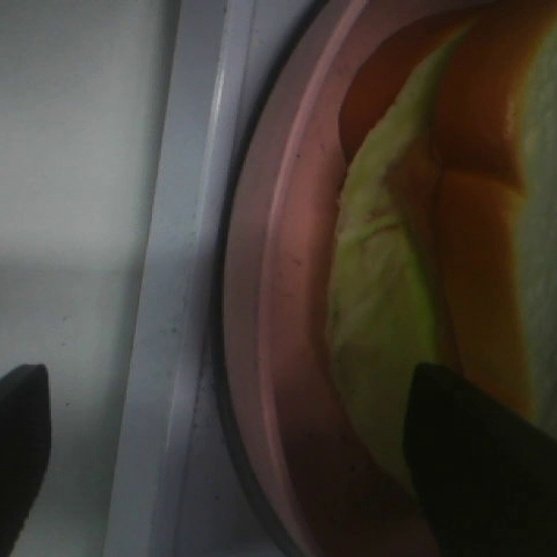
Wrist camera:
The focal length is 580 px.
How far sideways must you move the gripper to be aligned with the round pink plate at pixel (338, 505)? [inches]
right by 1.3
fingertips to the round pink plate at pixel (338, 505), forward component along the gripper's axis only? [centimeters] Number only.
3.1
